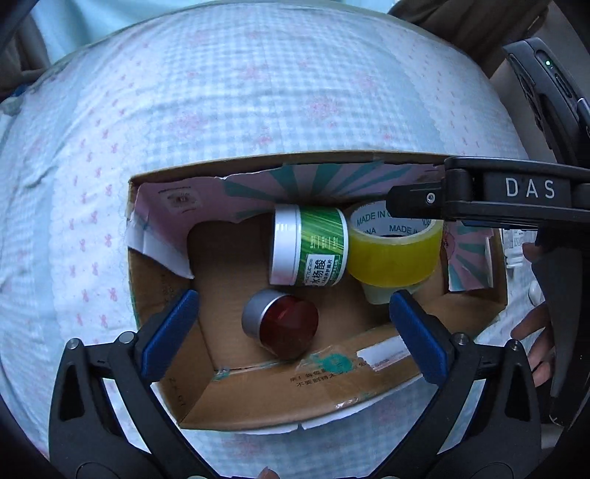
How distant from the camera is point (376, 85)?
1.020 ft

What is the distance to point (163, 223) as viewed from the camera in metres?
0.160

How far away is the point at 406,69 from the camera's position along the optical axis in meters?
0.337

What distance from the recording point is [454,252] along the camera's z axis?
9.17 inches

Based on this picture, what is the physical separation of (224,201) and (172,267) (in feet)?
0.227

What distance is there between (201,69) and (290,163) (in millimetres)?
267

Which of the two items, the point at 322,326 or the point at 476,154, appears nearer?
the point at 322,326

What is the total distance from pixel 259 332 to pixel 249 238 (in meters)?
0.092

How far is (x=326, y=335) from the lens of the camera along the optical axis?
0.214 meters

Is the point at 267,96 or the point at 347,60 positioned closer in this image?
the point at 267,96

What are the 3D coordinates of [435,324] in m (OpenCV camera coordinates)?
(0.059, 0.041, 0.076)

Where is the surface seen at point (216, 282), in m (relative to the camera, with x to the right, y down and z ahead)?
(-0.075, 0.051, 0.205)

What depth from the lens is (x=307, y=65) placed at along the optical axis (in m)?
0.296

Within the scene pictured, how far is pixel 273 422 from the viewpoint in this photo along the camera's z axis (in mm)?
108

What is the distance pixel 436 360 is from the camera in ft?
0.201

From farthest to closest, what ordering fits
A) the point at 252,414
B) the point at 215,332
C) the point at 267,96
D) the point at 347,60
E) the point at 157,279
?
the point at 347,60 > the point at 267,96 > the point at 215,332 > the point at 157,279 > the point at 252,414

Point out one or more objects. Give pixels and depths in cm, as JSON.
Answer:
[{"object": "red lid", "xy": [281, 325], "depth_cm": 16.4}, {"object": "open cardboard box", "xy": [280, 401], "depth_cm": 12.9}, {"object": "yellow tape roll", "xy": [394, 254], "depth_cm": 16.2}, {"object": "white lid", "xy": [285, 245], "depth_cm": 16.5}]

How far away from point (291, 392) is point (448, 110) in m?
0.518
